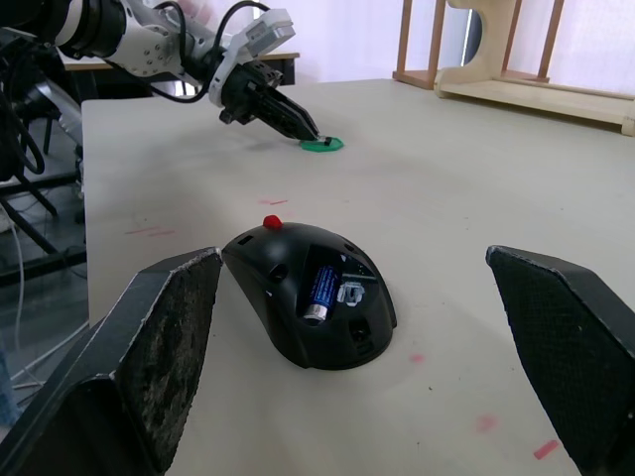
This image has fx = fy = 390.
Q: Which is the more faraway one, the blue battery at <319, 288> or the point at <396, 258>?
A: My answer is the point at <396, 258>.
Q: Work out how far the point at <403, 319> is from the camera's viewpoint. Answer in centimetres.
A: The depth is 19.0 centimetres.
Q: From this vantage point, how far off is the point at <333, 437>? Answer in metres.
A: Its depth is about 0.136 metres.
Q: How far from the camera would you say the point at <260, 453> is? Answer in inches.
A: The depth is 5.1 inches.
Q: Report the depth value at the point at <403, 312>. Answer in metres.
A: 0.194 metres or so.
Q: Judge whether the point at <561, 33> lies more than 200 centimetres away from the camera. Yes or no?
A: No.
